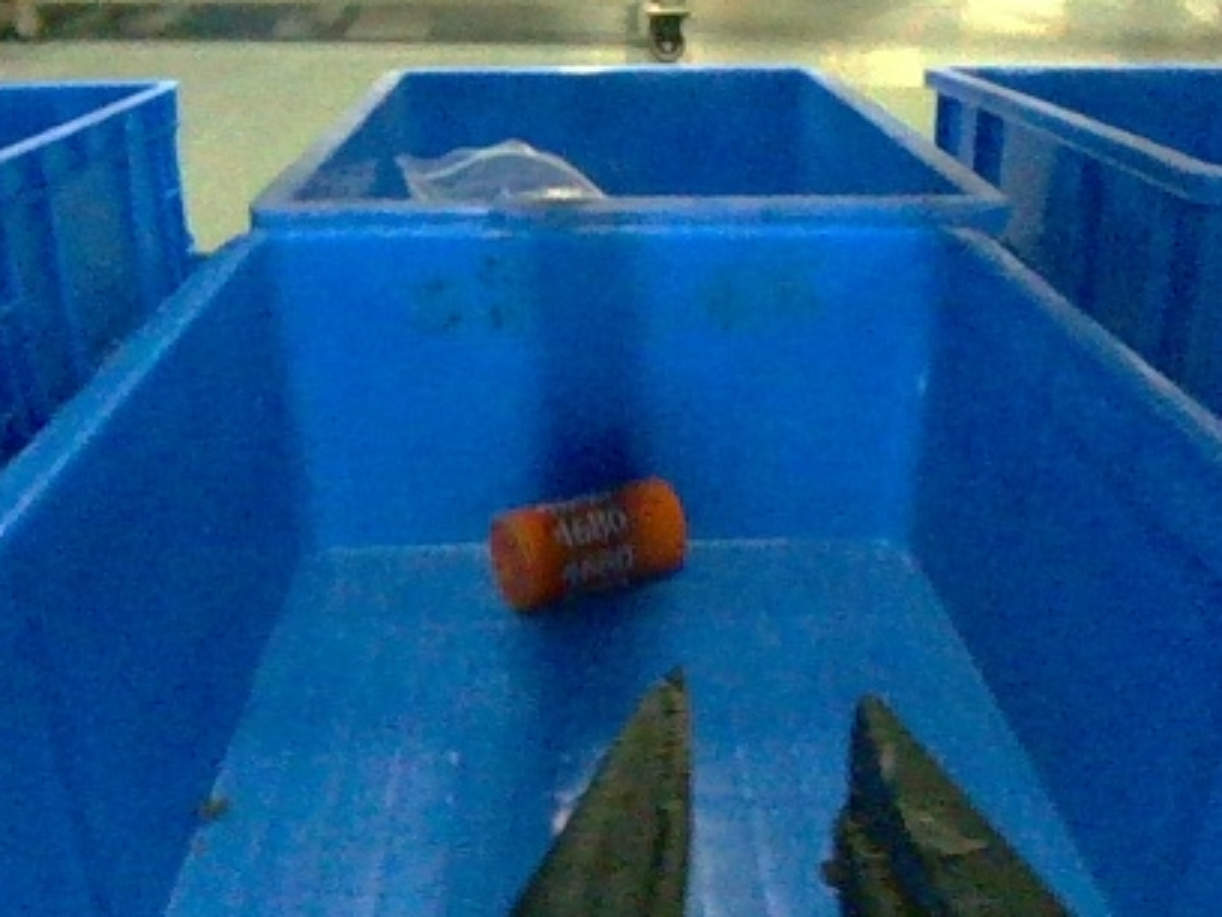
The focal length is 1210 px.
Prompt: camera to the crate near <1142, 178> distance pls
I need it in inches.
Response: 24.5 in

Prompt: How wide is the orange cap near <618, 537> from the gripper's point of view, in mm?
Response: 40 mm

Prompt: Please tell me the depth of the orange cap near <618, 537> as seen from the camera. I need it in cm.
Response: 52.2 cm

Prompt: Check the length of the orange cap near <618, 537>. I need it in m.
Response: 0.086 m

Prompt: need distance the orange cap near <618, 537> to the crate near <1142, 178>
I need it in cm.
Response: 34.3 cm

